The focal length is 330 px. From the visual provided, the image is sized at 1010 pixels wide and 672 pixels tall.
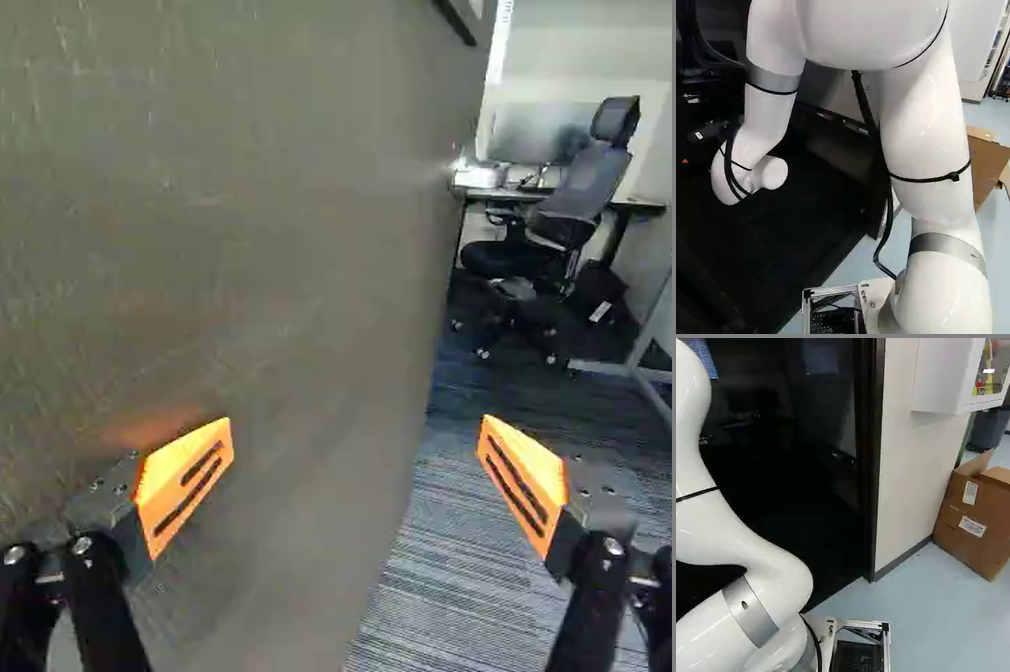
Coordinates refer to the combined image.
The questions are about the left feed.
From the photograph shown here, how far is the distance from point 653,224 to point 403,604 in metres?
2.62

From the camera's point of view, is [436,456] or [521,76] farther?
[521,76]

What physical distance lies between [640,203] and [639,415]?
1426 millimetres

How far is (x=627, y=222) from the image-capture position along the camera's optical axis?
232.9cm

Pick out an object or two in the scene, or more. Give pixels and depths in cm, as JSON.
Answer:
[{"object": "tabletop", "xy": [636, 209], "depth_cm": 204.0}, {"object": "monitor", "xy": [532, 134], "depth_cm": 229.4}, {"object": "wheeled swivel chair", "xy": [574, 196], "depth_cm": 166.9}]

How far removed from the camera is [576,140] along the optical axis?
2227 mm

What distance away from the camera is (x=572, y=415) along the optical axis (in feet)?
4.70

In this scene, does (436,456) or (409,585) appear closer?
(409,585)

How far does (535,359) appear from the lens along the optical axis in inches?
72.05

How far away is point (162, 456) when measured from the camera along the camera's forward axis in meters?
0.14

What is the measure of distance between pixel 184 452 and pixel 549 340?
228.2 cm

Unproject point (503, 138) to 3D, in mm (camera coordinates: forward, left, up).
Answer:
(2357, -1183, 1399)

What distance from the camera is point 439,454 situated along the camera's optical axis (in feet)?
4.12

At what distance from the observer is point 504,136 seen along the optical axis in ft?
7.70

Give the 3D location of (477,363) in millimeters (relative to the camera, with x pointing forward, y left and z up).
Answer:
(1799, -782, -151)

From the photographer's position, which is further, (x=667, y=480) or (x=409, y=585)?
(x=667, y=480)

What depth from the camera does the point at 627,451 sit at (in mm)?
1249

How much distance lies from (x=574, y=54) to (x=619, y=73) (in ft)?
1.04
